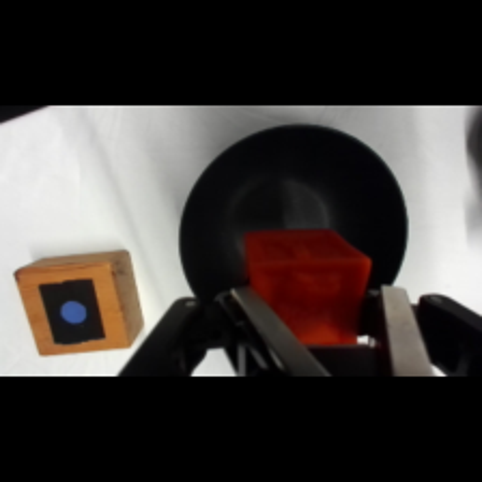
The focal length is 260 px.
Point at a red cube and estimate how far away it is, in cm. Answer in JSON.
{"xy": [315, 282], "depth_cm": 12.1}
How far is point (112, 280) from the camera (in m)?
0.234
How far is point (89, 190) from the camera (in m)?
0.250
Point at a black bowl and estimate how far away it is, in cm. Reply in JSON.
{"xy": [291, 177], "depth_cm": 24.9}
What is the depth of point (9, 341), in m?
0.286
